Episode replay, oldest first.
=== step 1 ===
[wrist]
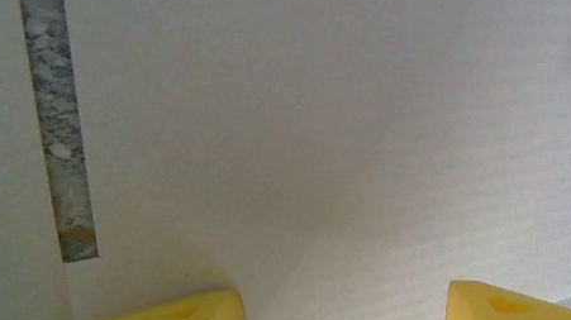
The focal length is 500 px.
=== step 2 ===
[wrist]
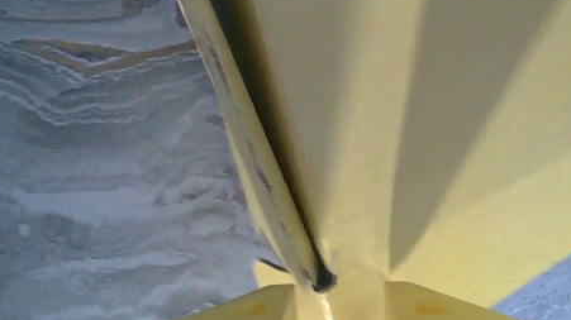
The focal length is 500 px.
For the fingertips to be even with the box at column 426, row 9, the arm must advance 0.030 meters.
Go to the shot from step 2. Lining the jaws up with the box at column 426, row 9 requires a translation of 0.017 meters to the right and 0.050 meters up.
